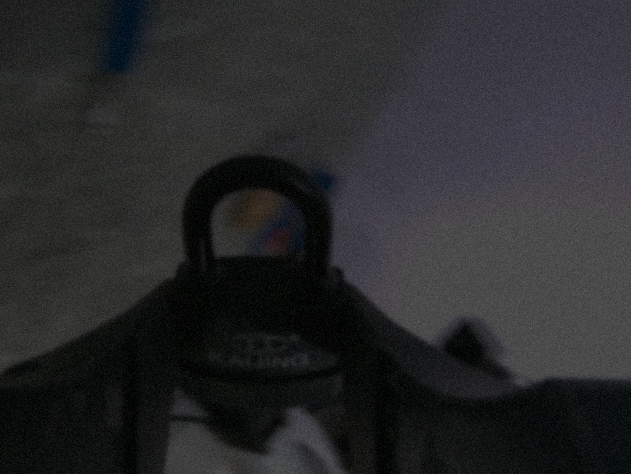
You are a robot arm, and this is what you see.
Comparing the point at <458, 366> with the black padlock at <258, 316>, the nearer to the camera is the point at <458, 366>.
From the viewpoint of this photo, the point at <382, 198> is 72.7 cm away.
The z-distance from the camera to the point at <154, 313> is 10.6 cm.
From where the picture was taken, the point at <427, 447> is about 6.1 cm away.
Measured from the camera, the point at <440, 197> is 69.6 cm away.
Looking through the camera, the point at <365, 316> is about 11.0 cm away.
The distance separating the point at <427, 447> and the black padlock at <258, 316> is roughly 6.6 cm.
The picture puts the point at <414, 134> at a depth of 69.1 cm.
